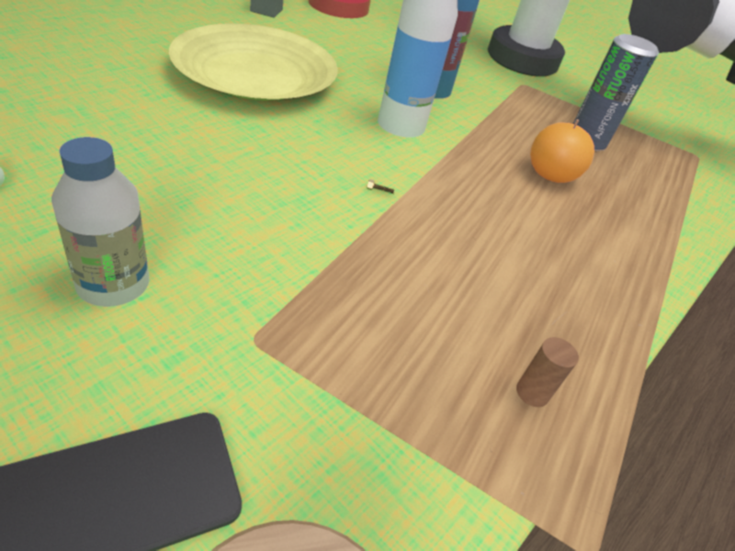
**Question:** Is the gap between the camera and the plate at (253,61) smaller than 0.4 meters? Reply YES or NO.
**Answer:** NO

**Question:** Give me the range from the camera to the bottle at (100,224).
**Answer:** 0.354 meters

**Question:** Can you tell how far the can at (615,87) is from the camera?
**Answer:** 0.656 meters

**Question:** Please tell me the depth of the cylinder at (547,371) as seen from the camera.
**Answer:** 0.383 meters

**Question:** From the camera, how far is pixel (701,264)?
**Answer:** 0.581 meters

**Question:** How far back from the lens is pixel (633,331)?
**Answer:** 0.488 meters

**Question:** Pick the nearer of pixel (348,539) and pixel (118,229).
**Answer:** pixel (348,539)

